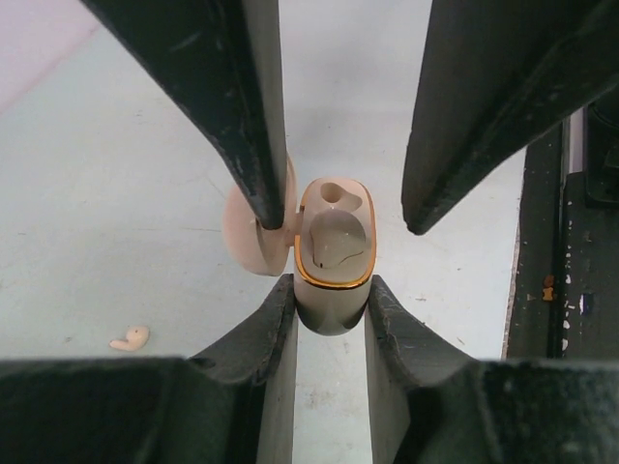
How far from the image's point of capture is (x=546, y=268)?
28.9cm

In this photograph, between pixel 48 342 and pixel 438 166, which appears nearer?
pixel 438 166

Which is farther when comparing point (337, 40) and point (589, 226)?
point (337, 40)

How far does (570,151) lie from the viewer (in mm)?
329

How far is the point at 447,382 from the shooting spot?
0.135ft

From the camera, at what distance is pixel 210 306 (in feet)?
1.084

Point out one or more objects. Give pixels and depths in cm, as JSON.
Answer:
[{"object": "beige charging case", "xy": [332, 309], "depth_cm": 11.3}, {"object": "whitish-beige earbud", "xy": [337, 242], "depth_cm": 11.0}]

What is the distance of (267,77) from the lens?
0.204 feet

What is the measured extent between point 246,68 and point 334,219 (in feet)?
0.209

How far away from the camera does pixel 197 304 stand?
0.336 meters

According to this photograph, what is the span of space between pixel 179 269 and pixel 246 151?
312mm

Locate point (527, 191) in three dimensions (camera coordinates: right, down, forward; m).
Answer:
(0.180, -0.033, 0.329)

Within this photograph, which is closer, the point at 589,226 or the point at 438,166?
the point at 438,166

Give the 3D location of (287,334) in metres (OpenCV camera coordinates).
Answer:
(-0.005, 0.024, 0.098)

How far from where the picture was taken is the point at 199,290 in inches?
13.50

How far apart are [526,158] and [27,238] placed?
0.487 metres

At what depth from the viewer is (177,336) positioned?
32.1cm

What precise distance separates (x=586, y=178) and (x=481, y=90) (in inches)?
11.87
